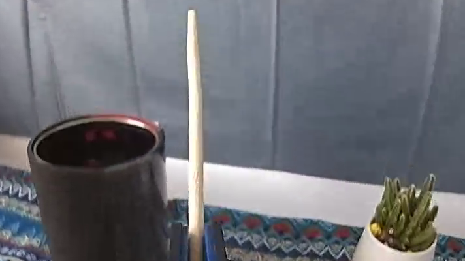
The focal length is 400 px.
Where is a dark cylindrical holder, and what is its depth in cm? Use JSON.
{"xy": [98, 171], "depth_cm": 25.7}
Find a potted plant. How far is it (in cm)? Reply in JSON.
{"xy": [392, 256], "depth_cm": 29.8}
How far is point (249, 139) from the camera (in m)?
0.553
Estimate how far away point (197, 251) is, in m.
0.114
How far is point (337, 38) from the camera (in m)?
0.458
